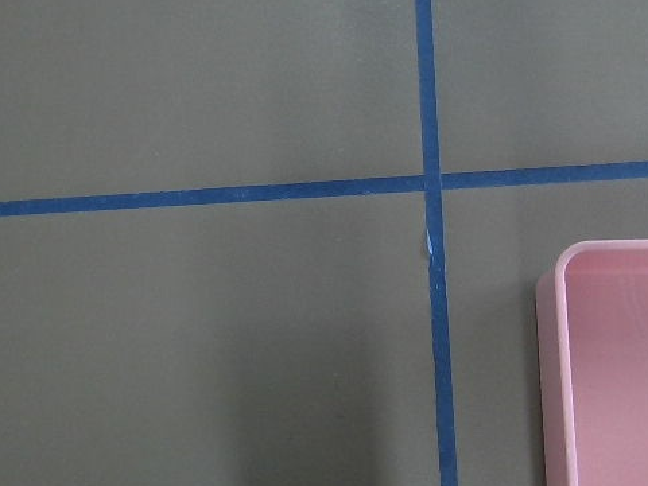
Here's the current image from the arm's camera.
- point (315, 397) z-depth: 384 mm
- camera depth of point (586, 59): 372 mm
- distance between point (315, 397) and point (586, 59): 265 mm
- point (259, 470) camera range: 386 mm
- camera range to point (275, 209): 396 mm
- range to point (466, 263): 375 mm
